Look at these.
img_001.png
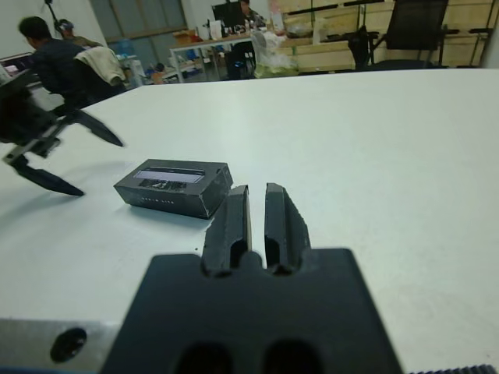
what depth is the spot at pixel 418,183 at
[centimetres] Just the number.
21.5

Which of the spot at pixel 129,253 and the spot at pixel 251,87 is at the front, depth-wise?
spot at pixel 129,253

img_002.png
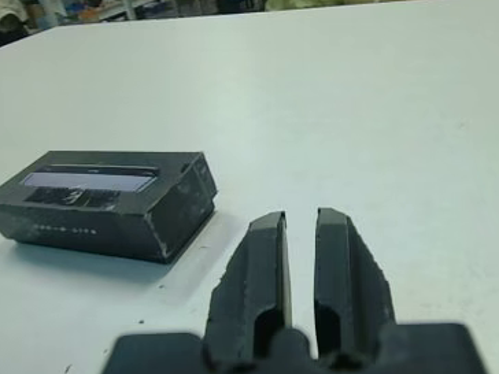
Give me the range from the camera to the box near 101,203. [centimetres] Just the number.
20.7

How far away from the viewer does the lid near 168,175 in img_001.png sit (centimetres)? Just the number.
24.2

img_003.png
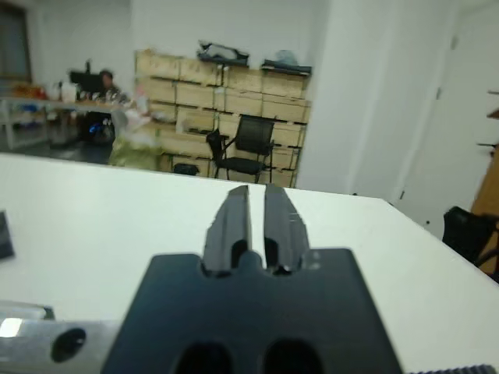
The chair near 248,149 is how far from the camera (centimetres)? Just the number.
248.9

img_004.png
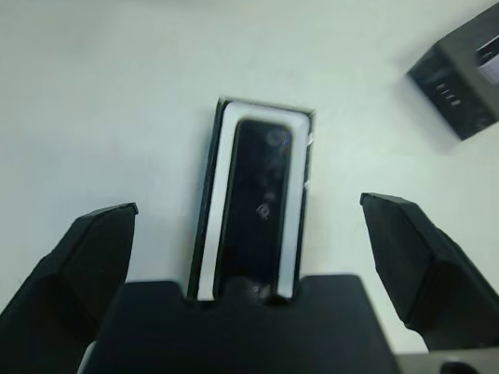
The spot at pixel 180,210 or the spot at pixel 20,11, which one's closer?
spot at pixel 180,210

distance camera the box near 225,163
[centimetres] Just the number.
13.2

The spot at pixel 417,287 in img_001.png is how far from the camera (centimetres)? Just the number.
14.0

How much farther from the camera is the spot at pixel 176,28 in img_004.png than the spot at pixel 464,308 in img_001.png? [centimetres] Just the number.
4.8

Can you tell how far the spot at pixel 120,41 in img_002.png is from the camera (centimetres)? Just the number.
70.6

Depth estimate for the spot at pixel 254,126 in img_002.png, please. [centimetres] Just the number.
32.8

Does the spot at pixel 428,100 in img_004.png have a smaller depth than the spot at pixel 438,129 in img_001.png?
Yes

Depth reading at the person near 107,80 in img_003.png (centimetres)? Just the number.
326.3

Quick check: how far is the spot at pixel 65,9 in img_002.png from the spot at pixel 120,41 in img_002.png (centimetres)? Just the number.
391.0

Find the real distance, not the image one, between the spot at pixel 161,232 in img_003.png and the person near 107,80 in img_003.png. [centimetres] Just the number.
389.6

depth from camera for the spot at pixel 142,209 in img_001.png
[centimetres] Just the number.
24.9

